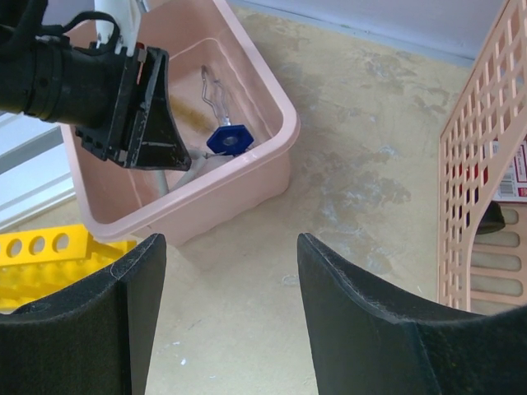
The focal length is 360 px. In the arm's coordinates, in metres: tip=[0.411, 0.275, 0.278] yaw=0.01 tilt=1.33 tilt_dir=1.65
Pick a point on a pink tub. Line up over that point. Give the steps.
Pink tub: pixel (193, 28)
Going straight down, the gripper lands at: (301, 314)
Offset right in the picture ≈ -0.109 m
Offset up in the picture ≈ 0.369 m
Picture right, in the arm's axes = (cos(yaw), sin(yaw)) = (cos(0.01), sin(0.01)) = (1.000, 0.010)
Picture up, in the arm's axes = (-sin(yaw), cos(yaw)) = (-0.010, 1.000)
Move = offset right · picture right + offset up · picture up = -0.109 · (1.000, 0.010) + 0.369 · (-0.010, 1.000) = (-0.113, 0.368) m
Target = tip + move = (0.411, 0.275) + (-0.113, 0.368) = (0.298, 0.643) m
Distance to move = √((-0.113)² + 0.368²) = 0.385 m
Lined up to begin with (within 0.02 m)? 0.385 ≥ 0.02, so no
